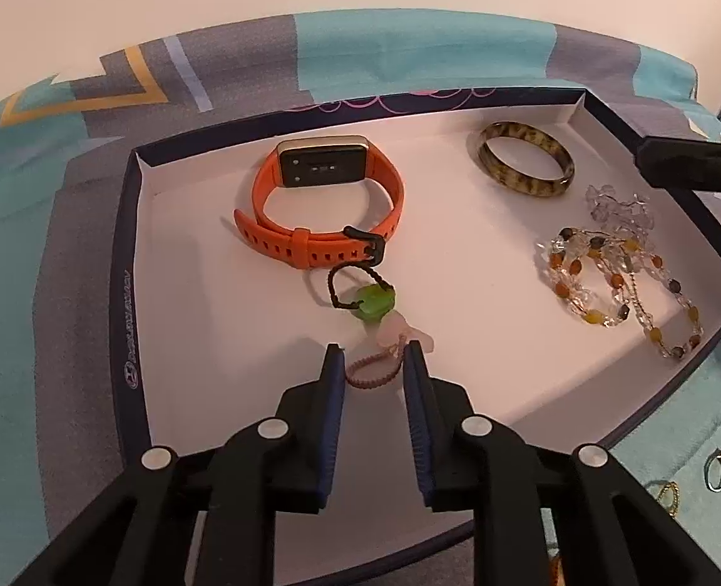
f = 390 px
Can you tell how far point column 82, row 14 is from the camera in centimetres? Format: JSON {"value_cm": 16.0}
From the camera, how far is point column 109, row 421 in centimetres? Format: JSON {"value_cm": 11.6}
Please estimate how far point column 109, row 421 lies from point column 82, row 14. Measure in centimetres. Format: JSON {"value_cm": 26.4}
Say the depth of point column 616, row 379. Measure in centimetres. Format: JSON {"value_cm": 13.5}
Range to point column 460, row 421 in centimetres? Format: JSON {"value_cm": 8.0}
nearer the camera? point column 604, row 421 or point column 208, row 16
Format: JSON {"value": "point column 604, row 421"}
Does point column 394, row 126 lie beyond 12 centimetres of the camera? Format: JSON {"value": true}
